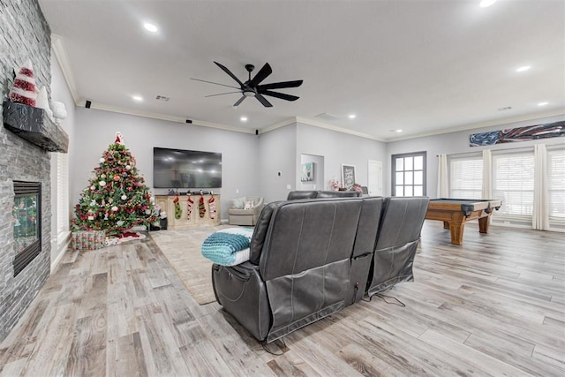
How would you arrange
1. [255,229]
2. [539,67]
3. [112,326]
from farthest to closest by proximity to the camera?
[539,67]
[112,326]
[255,229]

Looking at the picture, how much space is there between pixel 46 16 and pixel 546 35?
5468 millimetres

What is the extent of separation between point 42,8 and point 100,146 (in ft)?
10.7

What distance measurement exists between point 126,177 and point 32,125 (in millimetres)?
3102

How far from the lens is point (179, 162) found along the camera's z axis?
20.3 feet

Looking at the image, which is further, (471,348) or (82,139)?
(82,139)

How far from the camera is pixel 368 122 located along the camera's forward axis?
21.6 ft

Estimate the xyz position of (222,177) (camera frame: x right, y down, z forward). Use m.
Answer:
(-1.68, -0.32, 6.91)

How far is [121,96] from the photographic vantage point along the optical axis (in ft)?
15.7

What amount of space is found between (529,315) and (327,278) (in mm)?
1698

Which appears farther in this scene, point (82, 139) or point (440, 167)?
point (440, 167)

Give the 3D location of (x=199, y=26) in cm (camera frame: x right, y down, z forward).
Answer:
(-91, -177, 273)

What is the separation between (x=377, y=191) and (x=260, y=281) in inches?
303

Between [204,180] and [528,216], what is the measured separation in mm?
8108

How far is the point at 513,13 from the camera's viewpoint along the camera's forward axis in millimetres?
2484

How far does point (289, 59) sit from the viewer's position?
3.38 metres

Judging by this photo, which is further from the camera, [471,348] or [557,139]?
[557,139]

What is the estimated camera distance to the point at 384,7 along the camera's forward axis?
2408 mm

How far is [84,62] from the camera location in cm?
351

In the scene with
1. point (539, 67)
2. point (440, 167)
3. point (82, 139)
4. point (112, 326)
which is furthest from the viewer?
point (440, 167)

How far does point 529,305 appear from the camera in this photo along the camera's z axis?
2.16m

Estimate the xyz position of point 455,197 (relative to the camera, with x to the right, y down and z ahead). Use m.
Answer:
(4.99, 0.25, 7.16)

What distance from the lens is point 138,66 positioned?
3609 millimetres
